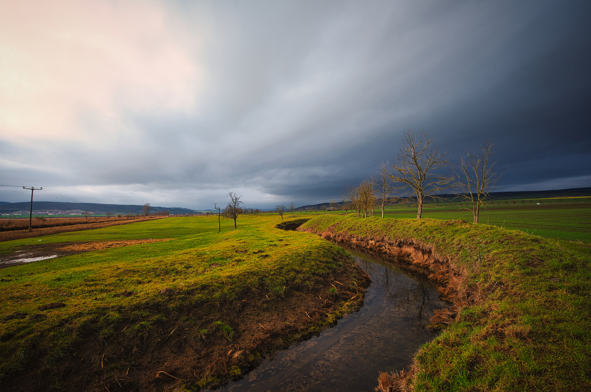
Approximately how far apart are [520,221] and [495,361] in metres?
58.0

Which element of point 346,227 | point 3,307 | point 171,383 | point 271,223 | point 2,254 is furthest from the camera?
point 271,223

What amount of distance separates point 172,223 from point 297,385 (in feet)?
239

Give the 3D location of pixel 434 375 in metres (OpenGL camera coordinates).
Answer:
(4.34, -5.72, -6.32)

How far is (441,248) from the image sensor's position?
63.7 feet

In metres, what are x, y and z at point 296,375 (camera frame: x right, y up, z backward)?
(0.03, -7.02, -7.71)

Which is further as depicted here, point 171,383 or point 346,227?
point 346,227

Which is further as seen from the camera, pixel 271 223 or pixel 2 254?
pixel 271 223

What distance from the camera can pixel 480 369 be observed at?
19.4ft

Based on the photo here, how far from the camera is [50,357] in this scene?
6544 mm

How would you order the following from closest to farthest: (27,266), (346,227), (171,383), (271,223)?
(171,383) → (27,266) → (346,227) → (271,223)

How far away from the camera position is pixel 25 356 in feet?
20.8

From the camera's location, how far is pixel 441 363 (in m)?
6.64

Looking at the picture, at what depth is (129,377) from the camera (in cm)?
679

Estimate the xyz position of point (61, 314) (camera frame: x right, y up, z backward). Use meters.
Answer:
(-9.29, -4.79, -7.94)

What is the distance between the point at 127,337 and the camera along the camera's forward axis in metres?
7.82

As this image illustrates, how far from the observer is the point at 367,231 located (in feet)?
109

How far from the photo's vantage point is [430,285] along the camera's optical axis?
52.7ft

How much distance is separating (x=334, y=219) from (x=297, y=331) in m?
38.9

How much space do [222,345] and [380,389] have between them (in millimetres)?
6334

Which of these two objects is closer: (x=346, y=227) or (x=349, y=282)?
(x=349, y=282)

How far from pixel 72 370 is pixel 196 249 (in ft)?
44.9

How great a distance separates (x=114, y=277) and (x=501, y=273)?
22.1 metres
